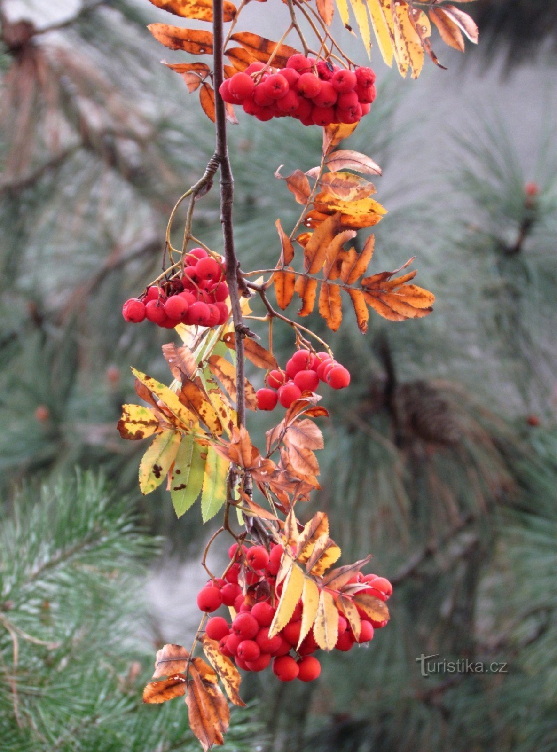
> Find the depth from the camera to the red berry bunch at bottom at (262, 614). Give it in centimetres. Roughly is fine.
The red berry bunch at bottom at (262, 614) sits about 44 centimetres away.
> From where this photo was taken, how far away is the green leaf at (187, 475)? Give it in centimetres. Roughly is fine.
It's about 46 centimetres away.
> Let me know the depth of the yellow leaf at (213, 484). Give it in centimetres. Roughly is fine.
It's roughly 47 centimetres from the lens.
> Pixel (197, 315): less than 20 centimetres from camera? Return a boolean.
false
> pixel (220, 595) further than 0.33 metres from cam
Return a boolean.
true
